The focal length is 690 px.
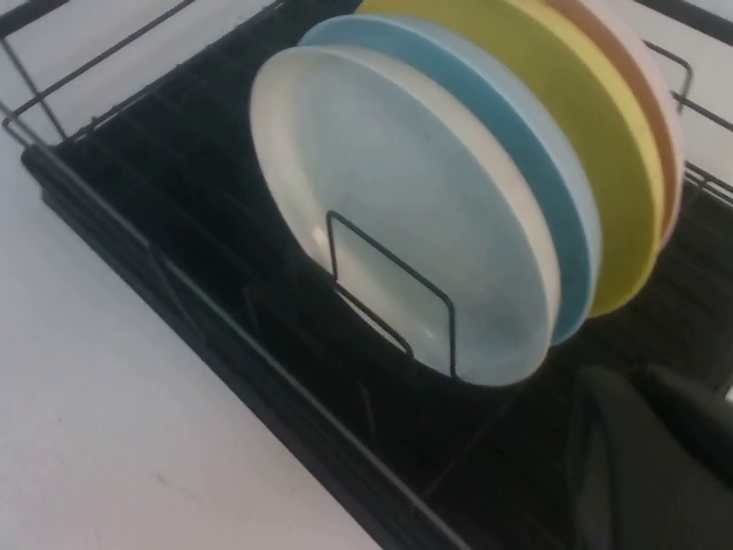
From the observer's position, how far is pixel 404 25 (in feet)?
0.89

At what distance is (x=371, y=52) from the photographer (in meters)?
0.28

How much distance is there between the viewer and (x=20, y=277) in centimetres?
46.6

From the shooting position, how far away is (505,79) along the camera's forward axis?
0.27 m

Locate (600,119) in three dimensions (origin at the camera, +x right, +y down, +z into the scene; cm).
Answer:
(9.4, -6.3, 27.0)

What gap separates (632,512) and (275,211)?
38.9cm

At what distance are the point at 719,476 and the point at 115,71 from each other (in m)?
0.57

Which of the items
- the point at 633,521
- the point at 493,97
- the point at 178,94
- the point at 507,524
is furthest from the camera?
the point at 178,94

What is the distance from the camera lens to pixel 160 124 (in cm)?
49.5

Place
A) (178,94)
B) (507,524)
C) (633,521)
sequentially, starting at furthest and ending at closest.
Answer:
(178,94) > (507,524) > (633,521)

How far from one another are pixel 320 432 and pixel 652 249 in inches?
7.26

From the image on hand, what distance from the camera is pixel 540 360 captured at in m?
0.30

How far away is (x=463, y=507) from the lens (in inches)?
13.15

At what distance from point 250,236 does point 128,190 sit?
93 mm

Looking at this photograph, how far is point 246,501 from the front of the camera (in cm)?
37.8

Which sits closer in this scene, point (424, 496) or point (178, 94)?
point (424, 496)

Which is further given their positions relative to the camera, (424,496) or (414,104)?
(424,496)

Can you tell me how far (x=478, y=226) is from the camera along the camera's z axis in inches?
11.51

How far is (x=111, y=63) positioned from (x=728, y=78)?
48.2 cm

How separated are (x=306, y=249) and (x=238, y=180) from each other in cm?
9.2

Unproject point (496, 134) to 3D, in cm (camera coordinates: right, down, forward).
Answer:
(5.3, -5.6, 26.3)

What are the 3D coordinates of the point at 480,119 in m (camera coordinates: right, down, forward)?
(0.047, -0.062, 0.263)

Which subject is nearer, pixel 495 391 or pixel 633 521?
pixel 633 521
